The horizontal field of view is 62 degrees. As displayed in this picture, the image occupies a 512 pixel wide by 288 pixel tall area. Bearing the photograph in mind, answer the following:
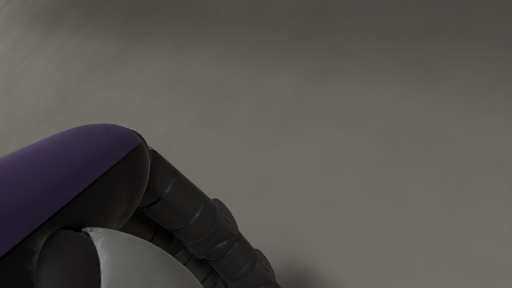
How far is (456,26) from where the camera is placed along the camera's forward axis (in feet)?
1.169

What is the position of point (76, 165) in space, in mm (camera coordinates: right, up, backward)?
(-62, -7, -148)

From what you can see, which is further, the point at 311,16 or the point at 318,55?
the point at 311,16

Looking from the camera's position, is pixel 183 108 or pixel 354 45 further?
pixel 183 108

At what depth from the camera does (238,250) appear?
26.4cm

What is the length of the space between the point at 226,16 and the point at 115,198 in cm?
50.1

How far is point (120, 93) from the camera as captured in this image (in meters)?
0.678

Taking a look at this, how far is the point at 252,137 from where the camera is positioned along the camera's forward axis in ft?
1.398

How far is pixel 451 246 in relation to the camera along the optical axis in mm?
258

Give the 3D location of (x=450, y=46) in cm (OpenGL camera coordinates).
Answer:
(15.8, 7.9, -34.8)

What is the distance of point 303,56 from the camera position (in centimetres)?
45.5

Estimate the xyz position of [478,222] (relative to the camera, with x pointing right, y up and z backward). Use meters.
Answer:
(0.134, -0.047, -0.257)

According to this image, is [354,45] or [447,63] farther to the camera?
[354,45]

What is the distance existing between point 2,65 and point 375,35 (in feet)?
4.266

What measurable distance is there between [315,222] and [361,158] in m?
0.062

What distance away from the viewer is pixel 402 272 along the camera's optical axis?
26.6 centimetres

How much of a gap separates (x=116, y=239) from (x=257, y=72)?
37.7 centimetres

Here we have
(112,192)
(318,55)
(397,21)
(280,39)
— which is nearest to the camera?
(112,192)

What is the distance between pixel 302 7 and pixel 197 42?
0.180 meters

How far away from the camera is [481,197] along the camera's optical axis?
0.265 meters

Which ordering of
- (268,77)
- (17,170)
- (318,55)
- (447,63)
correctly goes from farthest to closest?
(268,77), (318,55), (447,63), (17,170)

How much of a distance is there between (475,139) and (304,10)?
0.926 ft

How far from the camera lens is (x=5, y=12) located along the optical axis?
6.526ft
